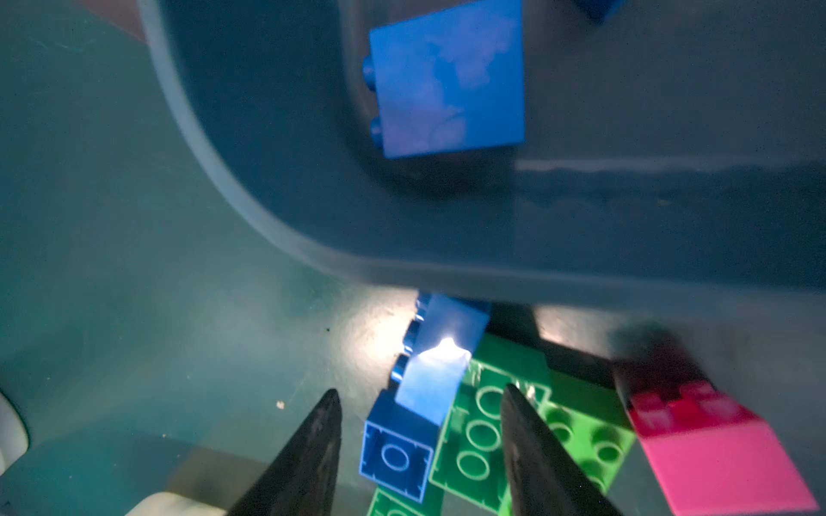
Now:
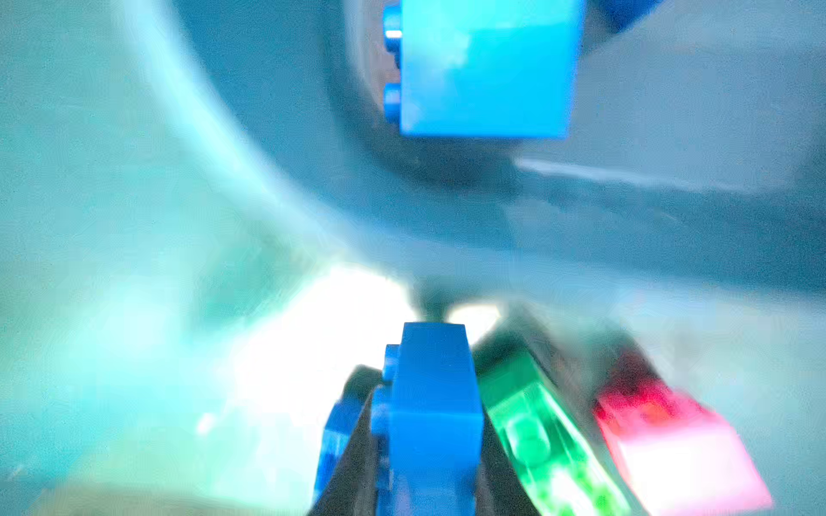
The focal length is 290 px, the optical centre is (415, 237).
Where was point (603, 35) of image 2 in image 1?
[585, 28]
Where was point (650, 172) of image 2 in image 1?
[656, 156]
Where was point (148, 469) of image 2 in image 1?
[244, 442]
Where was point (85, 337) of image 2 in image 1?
[196, 337]
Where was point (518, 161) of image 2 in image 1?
[512, 163]
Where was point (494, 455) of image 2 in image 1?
on the gripper
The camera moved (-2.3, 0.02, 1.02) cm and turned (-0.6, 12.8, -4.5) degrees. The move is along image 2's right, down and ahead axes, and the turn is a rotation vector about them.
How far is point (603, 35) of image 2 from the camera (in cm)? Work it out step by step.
Same point in image 1: (585, 28)
Lens distortion: small, but non-square pixels can throw off triangulation
Depth ~ 9.0 cm
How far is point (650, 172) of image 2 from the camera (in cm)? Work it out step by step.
Same point in image 1: (656, 156)
Lens distortion: small
Without the rotation = (656, 156) rotated by (0.6, -12.8, 4.5) degrees = (567, 178)
Parallax in x = 567 - 650 = -83 px
Pixels from centre = 567 - 415 = 152 px
Depth = (focal length * move right - pixels from centre * move ahead) / parallax = (290 * (-2.3) - 152 * 1.02) / (-83) = (-667 - 155.04) / (-83) = -822.04 / (-83) = 9.9 cm
